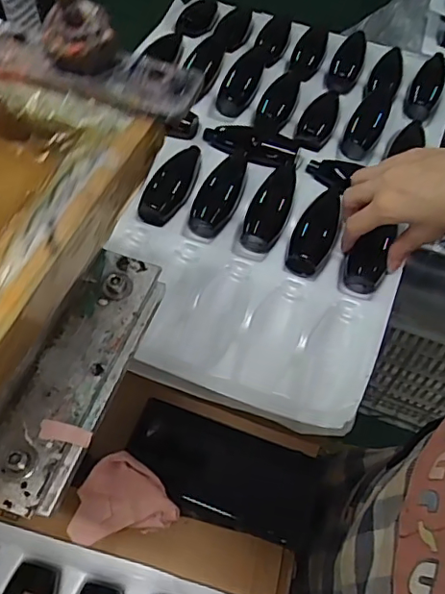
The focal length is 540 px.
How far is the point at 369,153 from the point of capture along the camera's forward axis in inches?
24.04

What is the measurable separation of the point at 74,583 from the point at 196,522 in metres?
0.10

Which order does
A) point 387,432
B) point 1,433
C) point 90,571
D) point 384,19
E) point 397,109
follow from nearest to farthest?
point 1,433 → point 90,571 → point 397,109 → point 384,19 → point 387,432

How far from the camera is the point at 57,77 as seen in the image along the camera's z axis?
0.24 metres

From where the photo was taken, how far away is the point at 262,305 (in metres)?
0.47

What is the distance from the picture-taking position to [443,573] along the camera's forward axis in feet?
0.85

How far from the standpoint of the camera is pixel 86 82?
9.46 inches

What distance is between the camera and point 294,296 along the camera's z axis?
1.574 feet

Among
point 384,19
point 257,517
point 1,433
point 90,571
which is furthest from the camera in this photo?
point 384,19

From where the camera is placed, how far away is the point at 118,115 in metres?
0.23

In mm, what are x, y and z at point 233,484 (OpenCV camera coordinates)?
(11, 203, 578)

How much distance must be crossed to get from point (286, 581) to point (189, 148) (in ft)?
1.36

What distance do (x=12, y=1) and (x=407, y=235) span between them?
138.5 centimetres

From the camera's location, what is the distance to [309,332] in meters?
0.46

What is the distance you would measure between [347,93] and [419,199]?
314 millimetres

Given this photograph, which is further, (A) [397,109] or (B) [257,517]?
(A) [397,109]

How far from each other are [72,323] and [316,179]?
1.173ft

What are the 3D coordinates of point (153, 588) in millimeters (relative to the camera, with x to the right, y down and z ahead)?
(-50, 212, 387)

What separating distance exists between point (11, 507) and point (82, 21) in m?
0.21

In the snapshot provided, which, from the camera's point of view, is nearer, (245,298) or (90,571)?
(90,571)

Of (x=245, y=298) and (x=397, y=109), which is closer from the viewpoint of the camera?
(x=245, y=298)

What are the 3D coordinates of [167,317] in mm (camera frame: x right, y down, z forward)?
(-46, 18, 457)

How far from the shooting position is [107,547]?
0.42 meters
